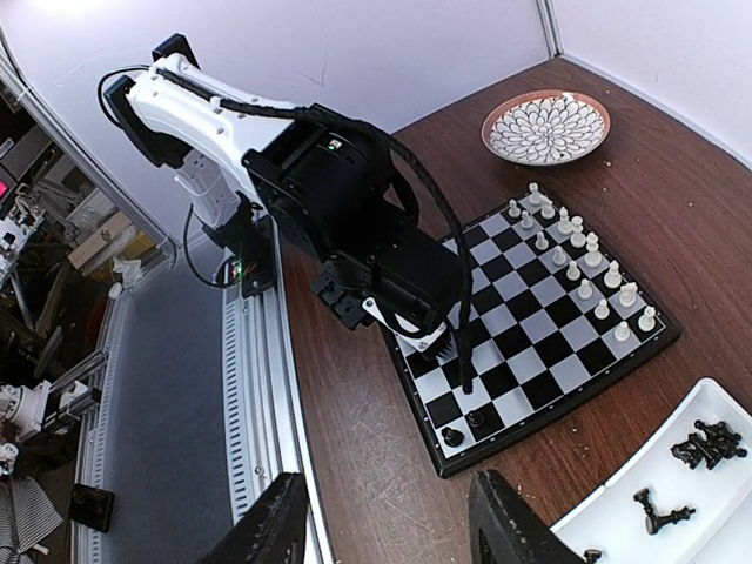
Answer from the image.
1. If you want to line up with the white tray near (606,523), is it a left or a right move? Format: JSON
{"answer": "right"}
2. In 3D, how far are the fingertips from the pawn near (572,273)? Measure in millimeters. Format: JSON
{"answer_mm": 379}
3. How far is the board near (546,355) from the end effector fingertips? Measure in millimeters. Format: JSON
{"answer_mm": 324}
